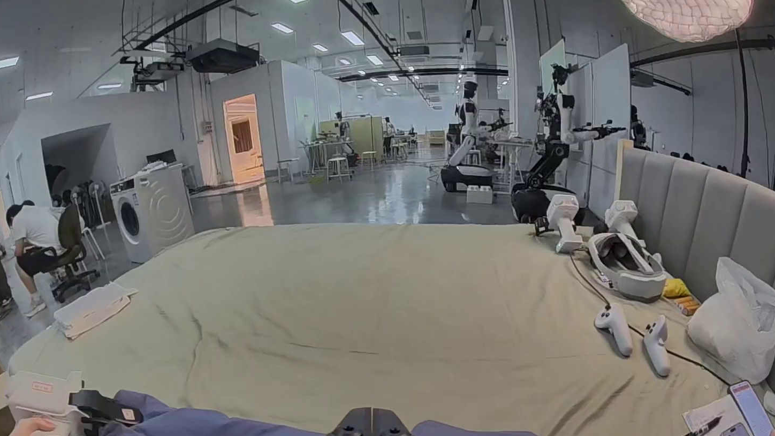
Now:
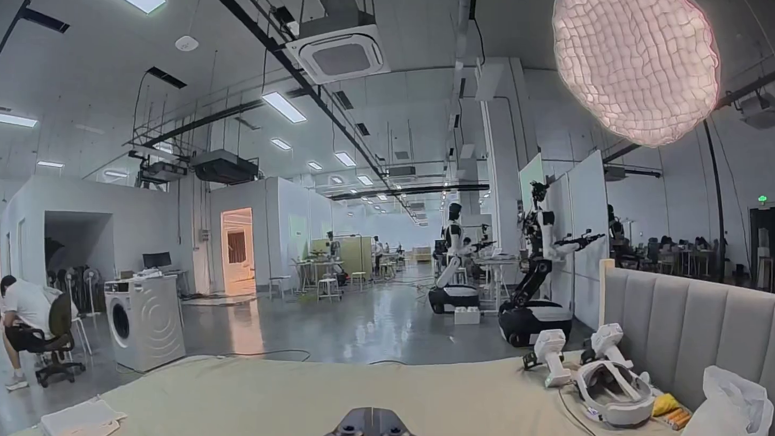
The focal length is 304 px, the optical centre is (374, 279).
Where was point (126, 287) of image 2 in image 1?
[132, 183]
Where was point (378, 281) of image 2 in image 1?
[389, 161]
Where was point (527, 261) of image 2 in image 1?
[544, 143]
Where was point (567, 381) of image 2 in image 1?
[579, 247]
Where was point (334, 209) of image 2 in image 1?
[342, 91]
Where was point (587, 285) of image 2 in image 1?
[604, 177]
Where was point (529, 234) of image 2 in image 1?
[547, 116]
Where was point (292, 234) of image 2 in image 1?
[299, 117]
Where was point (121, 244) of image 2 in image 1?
[123, 149]
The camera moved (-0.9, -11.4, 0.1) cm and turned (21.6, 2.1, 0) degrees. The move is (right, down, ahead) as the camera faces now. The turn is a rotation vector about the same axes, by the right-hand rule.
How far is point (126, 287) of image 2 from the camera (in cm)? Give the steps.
In image 1: (132, 183)
Lens distortion: too large to triangulate
Depth by eye ≈ 210.8 cm
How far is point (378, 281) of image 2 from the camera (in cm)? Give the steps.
In image 1: (389, 161)
Lens distortion: small
With the camera's turn undone = (389, 161) rotated by (-21.6, -2.1, 0) degrees = (377, 281)
Shift in x = 377 - 378 = -1 px, too small to triangulate
Depth by eye ≈ 737.9 cm
